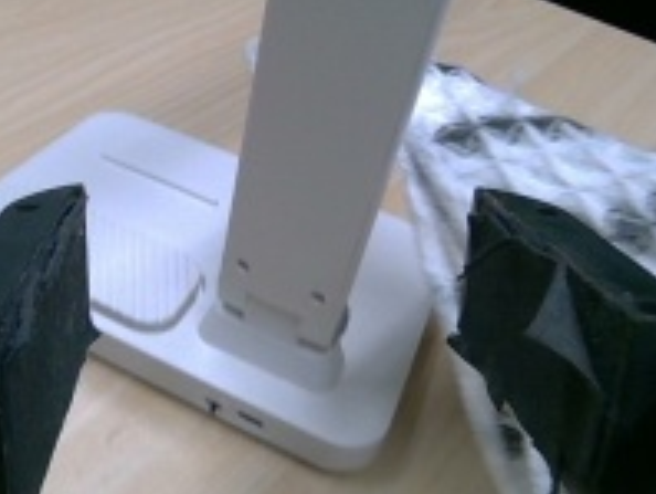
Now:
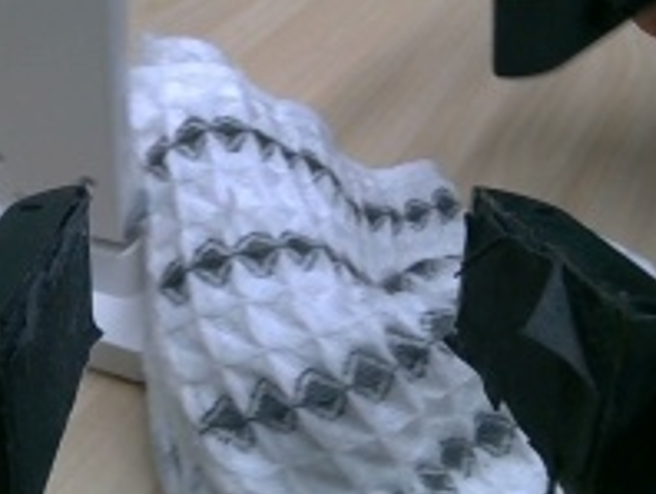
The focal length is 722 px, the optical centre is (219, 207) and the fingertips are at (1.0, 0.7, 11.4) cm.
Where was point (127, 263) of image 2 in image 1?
[325, 364]
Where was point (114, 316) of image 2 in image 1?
[300, 409]
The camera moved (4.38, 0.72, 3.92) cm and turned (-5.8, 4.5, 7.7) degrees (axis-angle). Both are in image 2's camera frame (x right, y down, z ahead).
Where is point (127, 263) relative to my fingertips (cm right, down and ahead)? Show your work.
Match in image 1: (325, 364)
Lens distortion: small
With the camera's turn undone = (325, 364) rotated by (5.8, -4.5, -7.7) degrees = (281, 277)
Disparity in x = 281 - 127 = 154 px
Pixels from centre = 281 - 219 = 62 px
Depth = (focal length * move right - pixels from centre * move ahead) / disparity = (722 * 4.38 - 62 * 3.92) / 154 = (3162.36 - 243.04) / 154 = 2919.32 / 154 = 19.0 cm
Right of the camera = (x - centre x) * depth / focal length = (127 - 219) * 19.0 / 722 = -2.4 cm
Down from the camera = (y - centre y) * depth / focal length = (263 - 207) * 19.0 / 722 = 1.5 cm
Offset = (right, down, depth) - fingertips = (-2.4, 1.5, 19.0) - (1.0, 0.7, 11.4) = (-3.4, 0.8, 7.6) cm
Between the fingers? no
